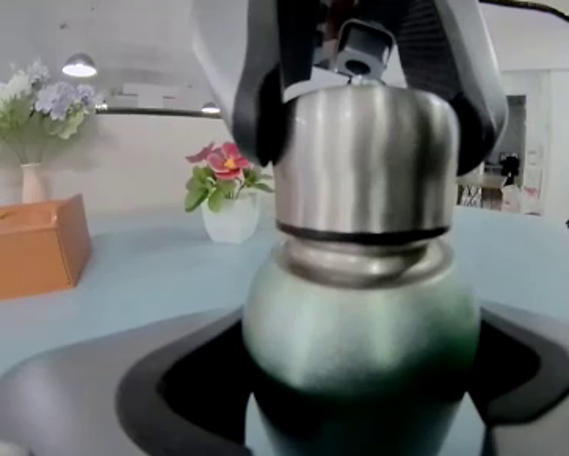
Question: Quick one: the spot at pixel (x=242, y=179) or the spot at pixel (x=298, y=347), which is farther out from the camera?
Answer: spot at pixel (x=242, y=179)

Question: Quick one: the spot at pixel (x=159, y=298) or the cup at (x=359, y=332), which is farther out from the camera?
Answer: spot at pixel (x=159, y=298)

Question: Quick one: the spot at pixel (x=409, y=296) or the spot at pixel (x=210, y=249), which is farther out from the camera?
Answer: spot at pixel (x=210, y=249)

Question: Distance of the spot at pixel (x=409, y=296) relative to the spot at pixel (x=359, y=376)? In inches, please. Roughly is fine.
Answer: 1

